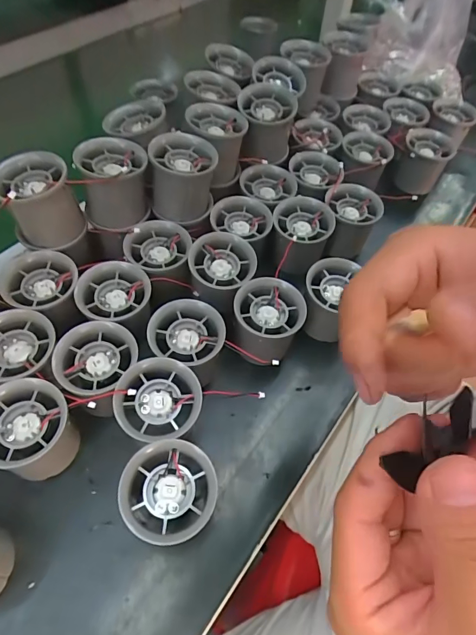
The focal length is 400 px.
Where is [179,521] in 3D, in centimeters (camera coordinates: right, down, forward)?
(-3.4, 11.9, 23.6)

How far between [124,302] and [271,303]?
0.387 ft

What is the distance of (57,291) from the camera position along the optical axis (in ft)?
1.038

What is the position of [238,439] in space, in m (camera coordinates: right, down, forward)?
(0.000, 0.095, 0.316)

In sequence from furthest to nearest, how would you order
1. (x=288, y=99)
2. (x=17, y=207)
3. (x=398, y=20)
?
(x=398, y=20) > (x=288, y=99) > (x=17, y=207)

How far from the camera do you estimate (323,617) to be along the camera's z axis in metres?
0.392

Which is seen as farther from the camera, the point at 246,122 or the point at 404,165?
the point at 404,165

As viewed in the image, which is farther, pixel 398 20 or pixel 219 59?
pixel 398 20

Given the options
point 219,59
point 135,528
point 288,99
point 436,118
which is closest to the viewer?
point 135,528

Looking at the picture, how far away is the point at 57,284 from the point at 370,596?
292mm

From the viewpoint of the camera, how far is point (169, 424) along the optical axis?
266mm

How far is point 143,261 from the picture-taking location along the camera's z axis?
339 mm

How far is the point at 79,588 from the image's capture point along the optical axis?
10.01 inches

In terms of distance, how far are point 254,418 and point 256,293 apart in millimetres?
101

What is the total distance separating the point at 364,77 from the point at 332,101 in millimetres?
61

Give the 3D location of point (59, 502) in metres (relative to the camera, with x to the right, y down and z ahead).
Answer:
(-0.121, 0.126, 0.275)

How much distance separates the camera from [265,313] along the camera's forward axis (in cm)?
32.5

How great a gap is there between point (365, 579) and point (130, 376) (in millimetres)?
182

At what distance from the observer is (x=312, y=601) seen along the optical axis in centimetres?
41.4

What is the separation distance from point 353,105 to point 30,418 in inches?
19.14

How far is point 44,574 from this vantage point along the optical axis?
0.830 feet

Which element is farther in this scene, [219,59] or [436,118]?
[436,118]

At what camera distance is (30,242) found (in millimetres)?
330
